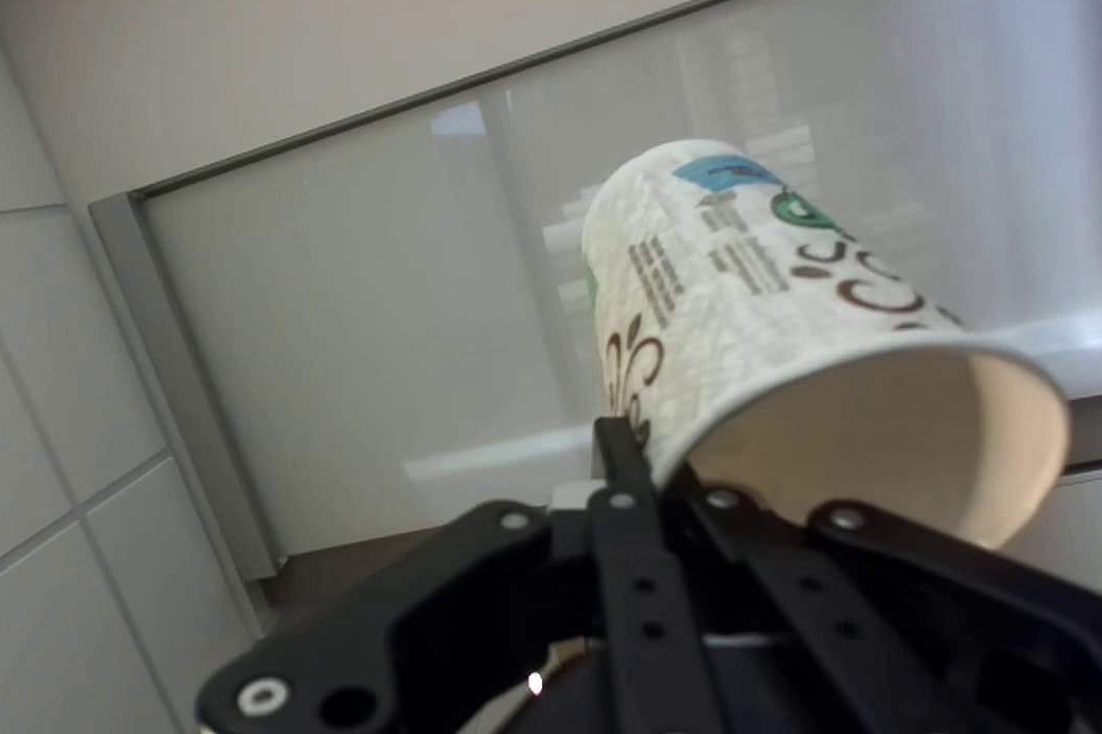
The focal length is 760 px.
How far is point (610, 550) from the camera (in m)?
0.106
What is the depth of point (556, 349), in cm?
144.4
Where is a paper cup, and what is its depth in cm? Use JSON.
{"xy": [725, 315], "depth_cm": 14.4}
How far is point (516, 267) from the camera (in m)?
1.413
